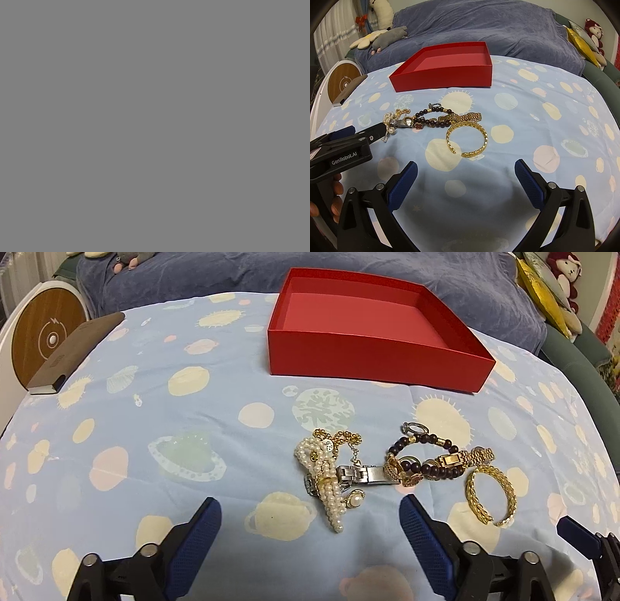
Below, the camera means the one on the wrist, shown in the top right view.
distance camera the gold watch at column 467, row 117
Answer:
0.191 m.
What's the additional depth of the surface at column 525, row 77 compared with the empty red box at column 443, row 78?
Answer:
0.039 m.
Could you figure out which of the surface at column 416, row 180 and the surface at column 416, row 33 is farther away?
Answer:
The surface at column 416, row 33.
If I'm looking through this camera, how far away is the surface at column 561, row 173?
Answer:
0.120 m.
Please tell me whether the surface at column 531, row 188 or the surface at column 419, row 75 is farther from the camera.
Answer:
The surface at column 419, row 75.
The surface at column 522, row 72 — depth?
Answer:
0.294 m.
